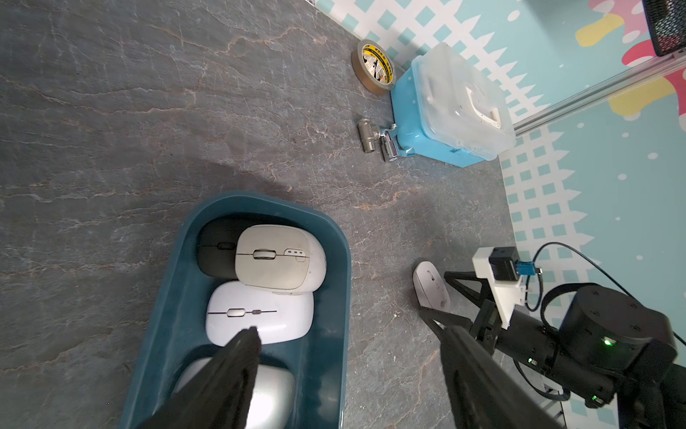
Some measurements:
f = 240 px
<question>How far is it, along the gripper's heading, from the fingertips to the white mouse at (241,306), in centimeters?</question>
<answer>Approximately 10.6 cm</answer>
<question>How far is it, along the gripper's heading, from the fingertips to the black mouse at (220,233), in centimeters?</question>
<answer>Approximately 14.2 cm</answer>
<question>The gripper must shift which way to line up with the white mouse at (241,306), left or right?</question>
<answer>Left</answer>
